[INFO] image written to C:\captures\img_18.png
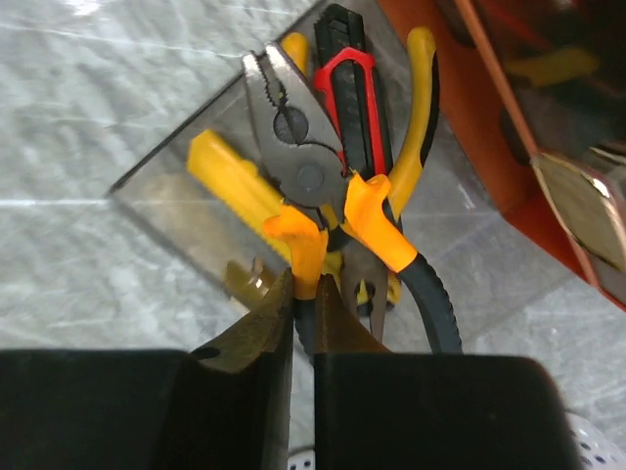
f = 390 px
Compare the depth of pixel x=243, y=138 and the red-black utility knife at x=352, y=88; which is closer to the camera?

Checking pixel x=243, y=138 against the red-black utility knife at x=352, y=88, the one with less depth is the red-black utility knife at x=352, y=88.

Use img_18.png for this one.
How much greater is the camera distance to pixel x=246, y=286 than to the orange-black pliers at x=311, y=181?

The depth gap between the orange-black pliers at x=311, y=181 and the farther pixel x=246, y=286 is 4.6 centimetres.

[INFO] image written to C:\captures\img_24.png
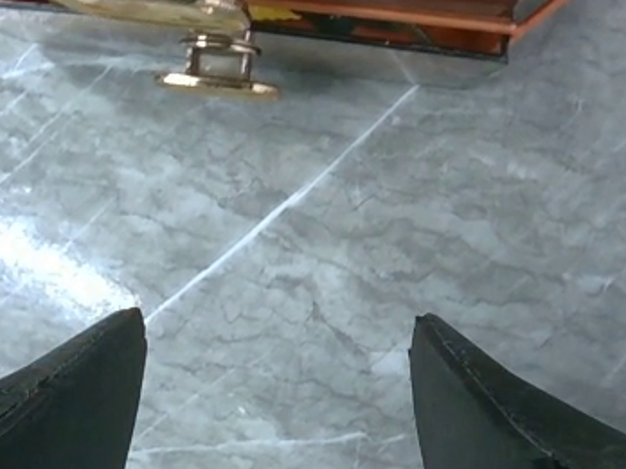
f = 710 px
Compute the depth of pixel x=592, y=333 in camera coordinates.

In this image, the depth of pixel x=592, y=333 is roughly 25.6 centimetres.

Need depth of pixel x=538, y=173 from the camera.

Measured from the camera, pixel x=538, y=173 is 25.2 centimetres away.

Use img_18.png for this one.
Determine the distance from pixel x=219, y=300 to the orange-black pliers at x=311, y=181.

Going straight from pixel x=219, y=300 to the orange-black pliers at x=311, y=181 covers 12.9 centimetres.

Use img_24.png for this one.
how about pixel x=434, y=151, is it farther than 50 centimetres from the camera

No.

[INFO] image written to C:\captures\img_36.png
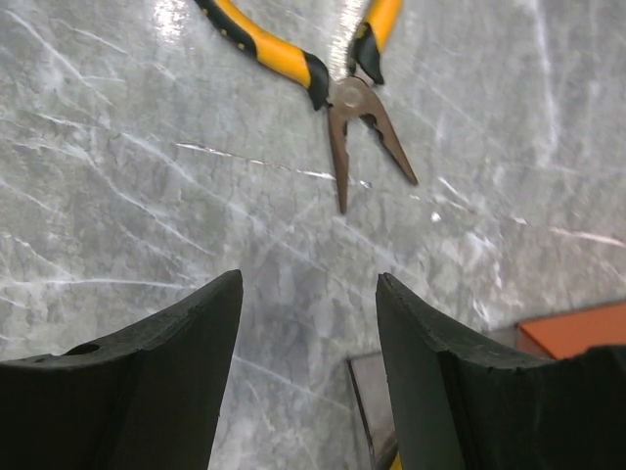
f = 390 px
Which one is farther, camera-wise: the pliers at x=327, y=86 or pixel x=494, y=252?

In this photo, of the pliers at x=327, y=86 and pixel x=494, y=252, the more distant one is pixel x=494, y=252.

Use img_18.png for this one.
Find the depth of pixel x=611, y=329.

The camera sees pixel x=611, y=329 at a depth of 30.2 centimetres.

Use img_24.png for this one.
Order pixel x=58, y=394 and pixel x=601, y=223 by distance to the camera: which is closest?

In the comparison between pixel x=58, y=394 and pixel x=601, y=223, the closer to the camera is pixel x=58, y=394.

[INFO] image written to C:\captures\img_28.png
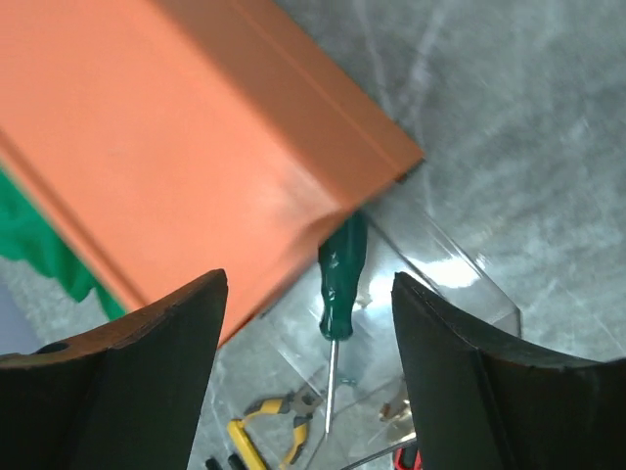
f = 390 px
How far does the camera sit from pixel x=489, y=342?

By my estimate, pixel x=489, y=342 is 8.0 centimetres from the camera.

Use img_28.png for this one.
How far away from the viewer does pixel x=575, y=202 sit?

Measured from the camera, pixel x=575, y=202 is 24.5 centimetres away.

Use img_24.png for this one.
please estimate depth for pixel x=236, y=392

Pixel x=236, y=392 lies at roughly 26.5 centimetres from the camera.

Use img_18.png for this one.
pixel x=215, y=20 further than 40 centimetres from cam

No.

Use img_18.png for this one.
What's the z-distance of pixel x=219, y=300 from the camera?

The distance between the lens and pixel x=219, y=300 is 23.1 centimetres.

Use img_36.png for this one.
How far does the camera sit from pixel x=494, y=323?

The distance between the lens and pixel x=494, y=323 is 25.6 centimetres.

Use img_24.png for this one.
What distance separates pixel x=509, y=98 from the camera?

Pixel x=509, y=98 appears at a camera distance of 25.0 centimetres.

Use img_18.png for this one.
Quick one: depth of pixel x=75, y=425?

Measured from the camera, pixel x=75, y=425 is 3.0 centimetres away.

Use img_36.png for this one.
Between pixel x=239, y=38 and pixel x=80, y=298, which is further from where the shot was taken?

Given pixel x=80, y=298 and pixel x=239, y=38, the farther one from the lens is pixel x=80, y=298.

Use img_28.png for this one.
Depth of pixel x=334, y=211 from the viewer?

From where the picture was taken, pixel x=334, y=211 is about 15.3 centimetres away.

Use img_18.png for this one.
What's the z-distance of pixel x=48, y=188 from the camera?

From the lens, pixel x=48, y=188 is about 18.6 centimetres away.

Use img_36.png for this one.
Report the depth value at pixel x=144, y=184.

The range from the camera to pixel x=144, y=184 is 19.7 centimetres.

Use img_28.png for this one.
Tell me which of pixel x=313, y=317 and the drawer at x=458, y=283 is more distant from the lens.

Given pixel x=313, y=317 and the drawer at x=458, y=283, the farther one from the lens is pixel x=313, y=317.

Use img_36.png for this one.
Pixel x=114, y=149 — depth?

Pixel x=114, y=149 lies at roughly 19.0 centimetres from the camera.

